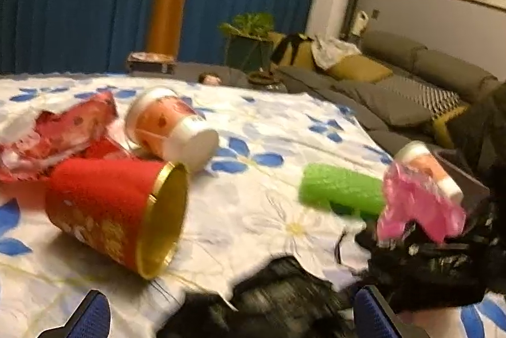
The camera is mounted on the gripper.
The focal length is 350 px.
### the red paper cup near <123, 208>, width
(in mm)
60 mm

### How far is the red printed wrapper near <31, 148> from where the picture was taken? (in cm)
26 cm

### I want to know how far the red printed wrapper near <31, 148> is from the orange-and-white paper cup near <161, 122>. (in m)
0.12 m

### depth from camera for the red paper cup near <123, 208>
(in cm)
19 cm

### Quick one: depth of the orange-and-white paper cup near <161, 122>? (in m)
0.32 m

